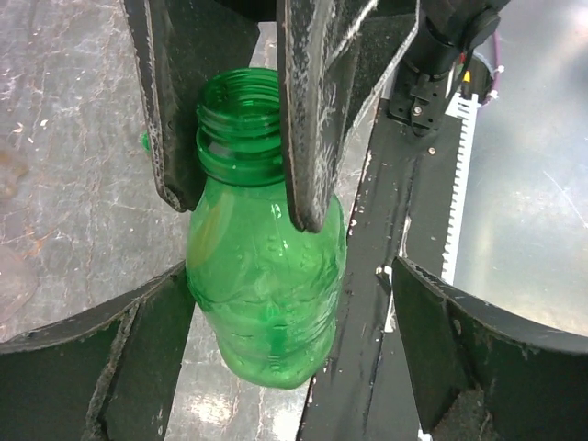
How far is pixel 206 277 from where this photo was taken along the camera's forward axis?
109 millimetres

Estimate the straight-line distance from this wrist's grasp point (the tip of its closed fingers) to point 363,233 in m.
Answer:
0.265

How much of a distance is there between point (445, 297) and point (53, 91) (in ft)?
1.516

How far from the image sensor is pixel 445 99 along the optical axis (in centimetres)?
46.3

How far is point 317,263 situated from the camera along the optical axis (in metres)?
0.112

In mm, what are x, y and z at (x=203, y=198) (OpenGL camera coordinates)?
(-27, 6, -103)

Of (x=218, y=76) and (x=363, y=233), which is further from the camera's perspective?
(x=363, y=233)

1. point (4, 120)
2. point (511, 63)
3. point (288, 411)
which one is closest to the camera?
point (288, 411)

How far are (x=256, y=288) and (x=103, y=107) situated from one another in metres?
0.388

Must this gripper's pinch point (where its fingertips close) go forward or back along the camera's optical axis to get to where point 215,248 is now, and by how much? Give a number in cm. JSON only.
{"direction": "back", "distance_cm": 4.6}

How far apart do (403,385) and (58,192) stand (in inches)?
15.97

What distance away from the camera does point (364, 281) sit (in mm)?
388

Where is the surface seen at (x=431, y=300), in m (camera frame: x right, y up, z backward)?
(0.040, -0.024, -0.108)

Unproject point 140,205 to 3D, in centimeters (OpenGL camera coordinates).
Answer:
(-16.7, 1.7, -37.7)

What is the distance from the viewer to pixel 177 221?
0.378 m

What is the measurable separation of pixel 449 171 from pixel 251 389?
33.5cm

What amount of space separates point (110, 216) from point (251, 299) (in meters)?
0.317

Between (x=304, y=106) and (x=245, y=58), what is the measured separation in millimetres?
61

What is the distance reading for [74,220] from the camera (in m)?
0.362

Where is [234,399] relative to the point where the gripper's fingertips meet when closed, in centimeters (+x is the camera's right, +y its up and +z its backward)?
(-5.9, -14.9, -19.1)

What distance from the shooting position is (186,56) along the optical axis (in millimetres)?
93

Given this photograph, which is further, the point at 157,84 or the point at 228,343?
the point at 228,343

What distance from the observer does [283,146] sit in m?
0.080

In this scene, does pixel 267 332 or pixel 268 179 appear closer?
pixel 268 179

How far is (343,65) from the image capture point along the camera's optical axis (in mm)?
86

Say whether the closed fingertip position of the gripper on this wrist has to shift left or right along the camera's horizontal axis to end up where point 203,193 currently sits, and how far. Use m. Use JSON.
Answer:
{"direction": "left", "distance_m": 0.026}

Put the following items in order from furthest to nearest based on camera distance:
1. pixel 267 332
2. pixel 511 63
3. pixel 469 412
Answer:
pixel 511 63, pixel 267 332, pixel 469 412
